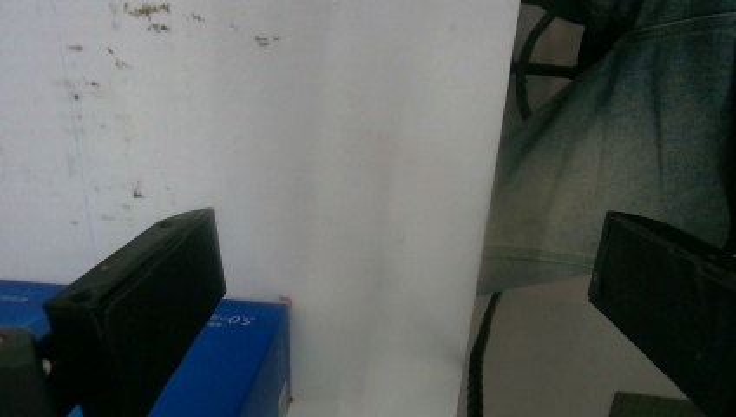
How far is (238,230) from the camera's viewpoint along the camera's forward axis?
0.912ft

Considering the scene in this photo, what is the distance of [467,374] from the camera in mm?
318

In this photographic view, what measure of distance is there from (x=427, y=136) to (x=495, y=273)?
0.223 metres

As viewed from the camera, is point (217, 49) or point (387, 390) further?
point (387, 390)

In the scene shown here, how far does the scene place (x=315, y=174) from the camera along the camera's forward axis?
0.265 meters

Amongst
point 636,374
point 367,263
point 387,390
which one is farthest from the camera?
point 636,374

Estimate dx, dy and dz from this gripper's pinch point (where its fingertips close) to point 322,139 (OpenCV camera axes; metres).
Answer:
(-0.041, -0.055, 0.144)

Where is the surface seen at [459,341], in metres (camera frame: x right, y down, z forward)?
(0.071, 0.104, 0.295)

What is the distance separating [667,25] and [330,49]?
1.029ft

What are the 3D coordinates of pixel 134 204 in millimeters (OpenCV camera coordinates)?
(-172, -3, 276)

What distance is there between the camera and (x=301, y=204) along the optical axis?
271 millimetres

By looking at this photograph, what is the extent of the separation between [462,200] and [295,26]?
15.9cm

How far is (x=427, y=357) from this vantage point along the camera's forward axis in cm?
30.0

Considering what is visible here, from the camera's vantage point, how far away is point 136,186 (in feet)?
0.892

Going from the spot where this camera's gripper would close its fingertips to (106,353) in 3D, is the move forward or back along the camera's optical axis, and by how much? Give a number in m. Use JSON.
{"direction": "back", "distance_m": 0.054}

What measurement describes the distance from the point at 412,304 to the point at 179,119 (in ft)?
0.702

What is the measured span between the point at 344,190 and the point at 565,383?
1057 millimetres

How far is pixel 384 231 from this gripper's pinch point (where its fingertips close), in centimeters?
16.1

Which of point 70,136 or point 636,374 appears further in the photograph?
point 636,374

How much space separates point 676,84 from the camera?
0.334 m

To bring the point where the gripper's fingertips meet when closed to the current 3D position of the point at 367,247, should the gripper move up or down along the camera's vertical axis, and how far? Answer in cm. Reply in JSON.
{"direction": "down", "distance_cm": 2.1}

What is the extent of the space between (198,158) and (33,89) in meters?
0.119

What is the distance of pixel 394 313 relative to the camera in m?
0.291

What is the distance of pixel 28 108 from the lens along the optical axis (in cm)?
26.0

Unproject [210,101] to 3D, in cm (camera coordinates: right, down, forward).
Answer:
(-10.6, -7.2, 25.4)

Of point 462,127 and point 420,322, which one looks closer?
point 462,127

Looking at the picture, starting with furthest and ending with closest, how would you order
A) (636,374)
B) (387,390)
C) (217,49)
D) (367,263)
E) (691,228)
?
(636,374)
(691,228)
(387,390)
(367,263)
(217,49)
